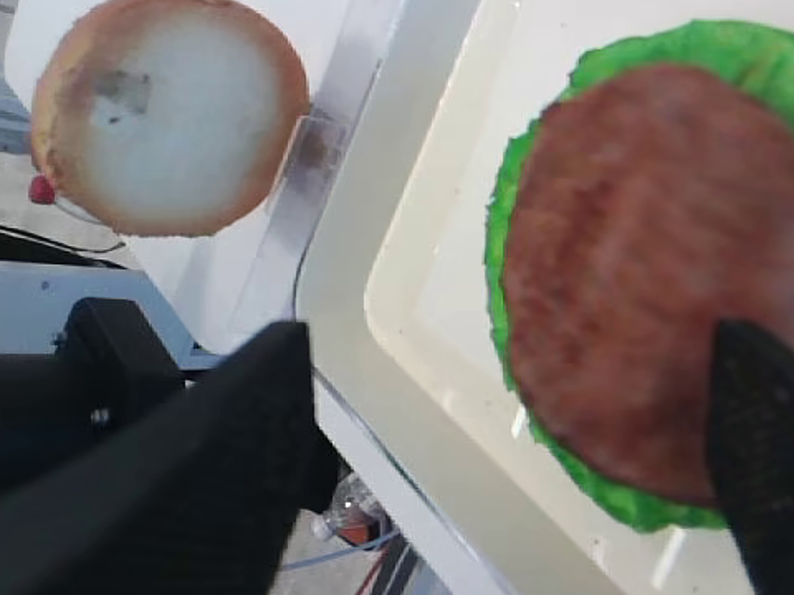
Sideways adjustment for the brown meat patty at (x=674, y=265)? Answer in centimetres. Looks like 3.1 centimetres right.
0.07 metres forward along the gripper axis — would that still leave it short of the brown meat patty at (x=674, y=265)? nope
